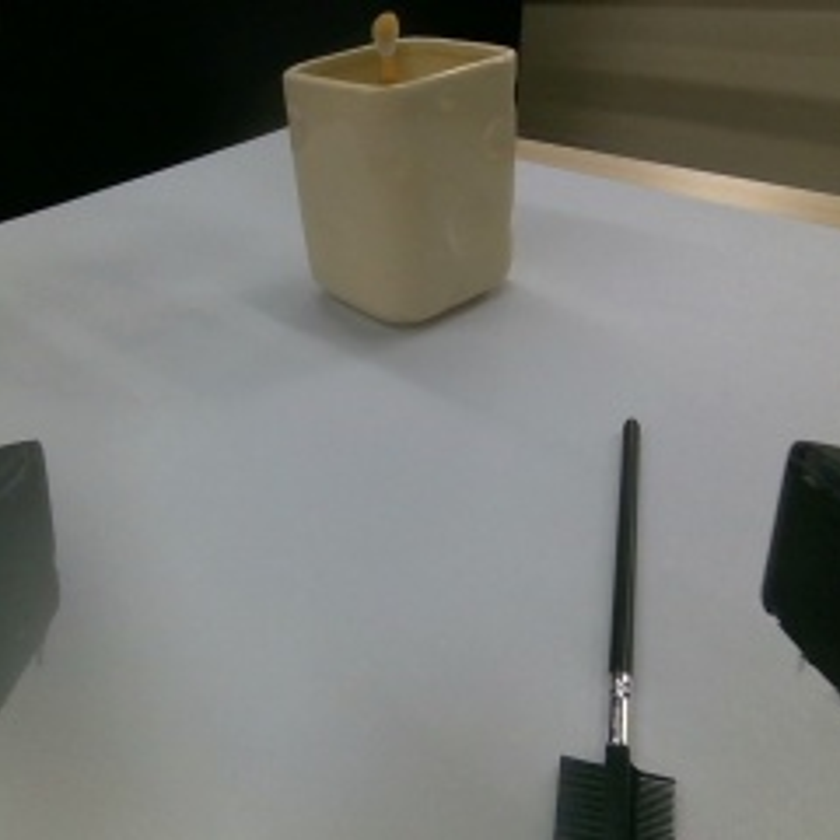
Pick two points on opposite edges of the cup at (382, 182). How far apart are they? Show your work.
Actual size ≈ 9.7 cm
Edges: (299, 182), (512, 182)
Apparent size = 512 - 299 = 213 px
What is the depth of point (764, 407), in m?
0.280
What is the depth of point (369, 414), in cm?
30.7
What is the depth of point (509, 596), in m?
0.223
